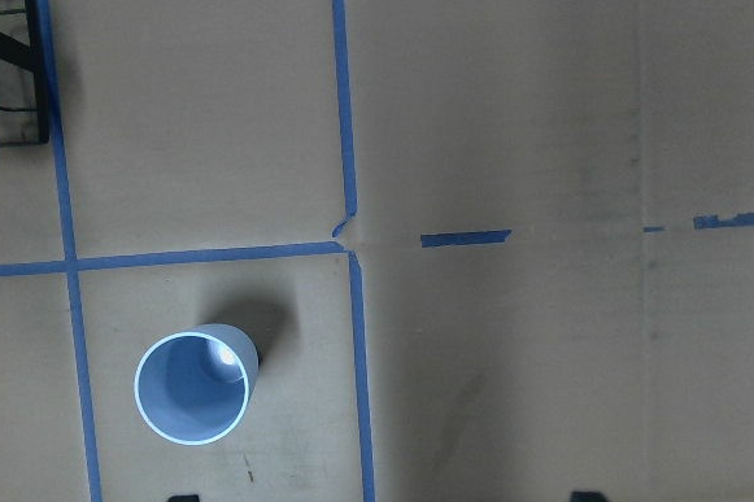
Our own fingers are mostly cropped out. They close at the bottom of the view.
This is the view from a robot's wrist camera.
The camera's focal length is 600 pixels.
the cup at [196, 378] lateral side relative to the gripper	Left.
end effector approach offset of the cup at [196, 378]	339 mm.
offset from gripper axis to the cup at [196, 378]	Left 135 mm; down 58 mm.
